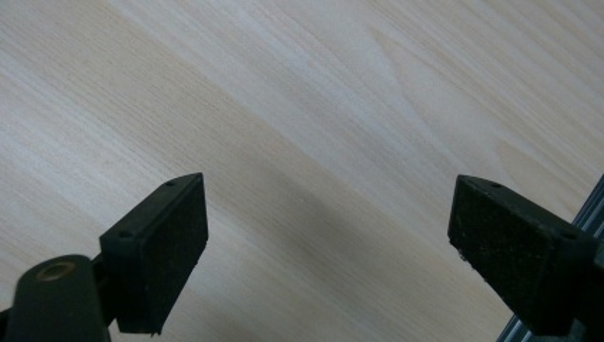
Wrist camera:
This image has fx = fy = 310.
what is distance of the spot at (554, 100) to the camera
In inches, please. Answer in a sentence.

The spot at (554, 100) has a depth from the camera of 6.4in.

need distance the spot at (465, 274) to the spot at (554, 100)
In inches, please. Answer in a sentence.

From the spot at (465, 274) to the spot at (554, 100) it is 4.1in.

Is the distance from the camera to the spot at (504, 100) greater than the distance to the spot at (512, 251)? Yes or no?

yes

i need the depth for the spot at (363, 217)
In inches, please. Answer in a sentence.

Measured from the camera, the spot at (363, 217) is 5.9in away.

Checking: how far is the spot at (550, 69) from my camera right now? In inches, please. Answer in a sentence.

By my estimate, the spot at (550, 69) is 6.4in from the camera.

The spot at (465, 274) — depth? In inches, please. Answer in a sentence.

Looking through the camera, the spot at (465, 274) is about 6.1in away.

